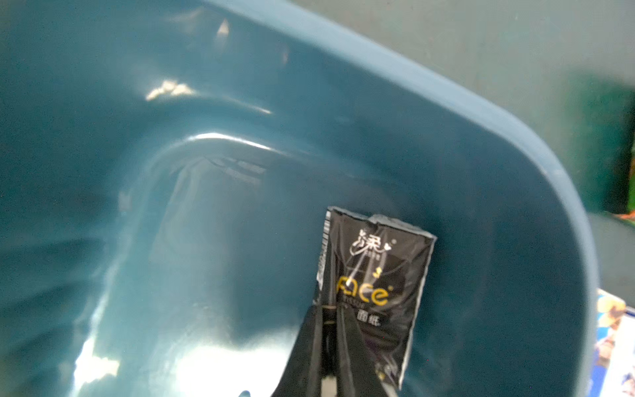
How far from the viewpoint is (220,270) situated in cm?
10.0

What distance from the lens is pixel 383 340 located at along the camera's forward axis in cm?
9.8

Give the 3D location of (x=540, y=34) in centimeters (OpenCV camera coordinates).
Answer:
(13.8, -9.4, 13.9)

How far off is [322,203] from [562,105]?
16.9cm

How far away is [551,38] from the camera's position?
141 millimetres

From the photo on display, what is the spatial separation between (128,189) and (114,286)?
0.125ft

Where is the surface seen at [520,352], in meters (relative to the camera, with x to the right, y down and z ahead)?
(0.071, 0.052, 0.079)

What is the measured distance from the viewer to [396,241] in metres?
0.098

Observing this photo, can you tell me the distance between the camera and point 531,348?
76 millimetres

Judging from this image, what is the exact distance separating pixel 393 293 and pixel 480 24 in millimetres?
149

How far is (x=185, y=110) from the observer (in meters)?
0.088

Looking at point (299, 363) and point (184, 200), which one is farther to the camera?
point (184, 200)

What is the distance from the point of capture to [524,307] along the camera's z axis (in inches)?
3.17

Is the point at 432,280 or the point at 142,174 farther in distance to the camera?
the point at 432,280

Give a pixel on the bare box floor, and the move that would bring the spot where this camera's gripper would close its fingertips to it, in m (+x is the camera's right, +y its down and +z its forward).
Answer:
[224, 240], offset (-0.044, -0.032, 0.005)

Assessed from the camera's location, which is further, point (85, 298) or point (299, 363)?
point (85, 298)

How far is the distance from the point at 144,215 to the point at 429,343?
14.0 cm

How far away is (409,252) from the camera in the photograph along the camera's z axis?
0.323 ft
